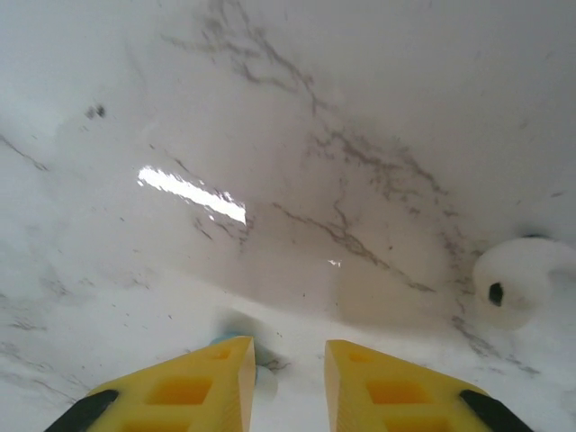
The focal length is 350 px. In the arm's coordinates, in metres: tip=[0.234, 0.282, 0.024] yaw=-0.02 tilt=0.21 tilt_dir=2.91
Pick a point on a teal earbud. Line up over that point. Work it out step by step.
Teal earbud: pixel (265, 384)
Going straight down, the gripper lands at: (301, 319)
Error right in the picture ~ -0.010 m
Error up in the picture ~ -0.026 m
Picture right, in the arm's axes = (cos(yaw), sin(yaw)) = (cos(-0.02), sin(-0.02)) = (1.000, -0.020)
Picture up, in the arm's axes = (-sin(yaw), cos(yaw)) = (0.020, 1.000)
Move = error right * picture right + error up * picture up = -0.010 * (1.000, -0.020) + (-0.026) * (0.020, 1.000) = (-0.011, -0.026) m
Target = tip + move = (0.234, 0.282) + (-0.011, -0.026) = (0.223, 0.256) m
Distance to move = sqrt((-0.011)**2 + (-0.026)**2) = 0.028 m
Lined up to begin with (within 0.02 m)? 0.028 >= 0.02, so no
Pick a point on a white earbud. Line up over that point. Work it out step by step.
White earbud: pixel (515, 281)
Going straight down, the gripper lands at: (301, 319)
Error right in the picture ~ 0.047 m
Error up in the picture ~ 0.029 m
Picture right, in the arm's axes = (cos(yaw), sin(yaw)) = (cos(-0.02), sin(-0.02)) = (1.000, -0.020)
Picture up, in the arm's axes = (-sin(yaw), cos(yaw)) = (0.020, 1.000)
Move = error right * picture right + error up * picture up = 0.047 * (1.000, -0.020) + 0.029 * (0.020, 1.000) = (0.048, 0.028) m
Target = tip + move = (0.234, 0.282) + (0.048, 0.028) = (0.282, 0.310) m
Distance to move = sqrt(0.048**2 + 0.028**2) = 0.056 m
Lined up to begin with (within 0.02 m)? 0.056 >= 0.02, so no
